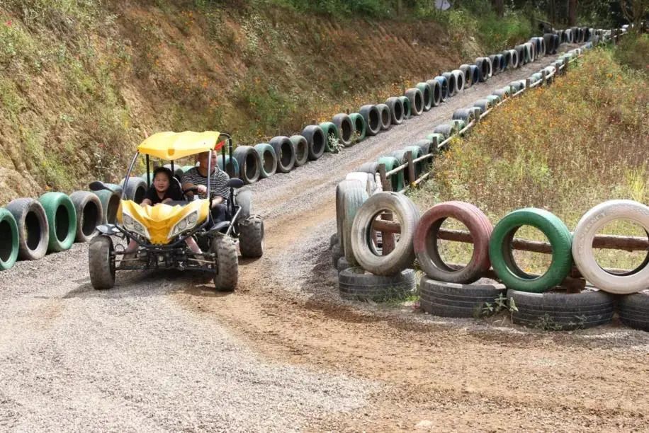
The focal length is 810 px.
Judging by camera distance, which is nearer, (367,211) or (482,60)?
(367,211)

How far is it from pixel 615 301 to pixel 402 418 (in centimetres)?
332

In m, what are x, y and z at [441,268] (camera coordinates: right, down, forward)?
(1.33, 0.59, 9.20)

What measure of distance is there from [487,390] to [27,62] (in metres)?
14.0

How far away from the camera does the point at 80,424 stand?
19.2 feet

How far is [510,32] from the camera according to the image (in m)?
41.7

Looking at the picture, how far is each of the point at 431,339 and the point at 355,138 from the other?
597 inches

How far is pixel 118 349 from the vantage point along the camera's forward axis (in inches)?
297

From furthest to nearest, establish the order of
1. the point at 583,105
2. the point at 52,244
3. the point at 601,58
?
the point at 601,58
the point at 583,105
the point at 52,244

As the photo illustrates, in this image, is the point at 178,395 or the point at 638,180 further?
the point at 638,180

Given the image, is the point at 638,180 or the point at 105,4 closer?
the point at 638,180

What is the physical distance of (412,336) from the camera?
806cm

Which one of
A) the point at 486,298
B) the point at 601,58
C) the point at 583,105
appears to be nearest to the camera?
the point at 486,298

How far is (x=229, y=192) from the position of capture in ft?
37.3

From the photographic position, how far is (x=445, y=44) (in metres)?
37.0

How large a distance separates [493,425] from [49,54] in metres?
15.3

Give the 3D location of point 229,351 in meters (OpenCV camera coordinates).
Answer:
(-0.87, 1.25, 7.52)

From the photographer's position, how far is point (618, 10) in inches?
2040

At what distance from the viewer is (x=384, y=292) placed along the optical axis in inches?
371

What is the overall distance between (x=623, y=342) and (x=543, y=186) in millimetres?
6422

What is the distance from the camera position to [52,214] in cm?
1248

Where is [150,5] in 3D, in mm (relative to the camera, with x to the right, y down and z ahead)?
(-5177, -6295, 24234)

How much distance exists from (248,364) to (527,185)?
26.6 ft
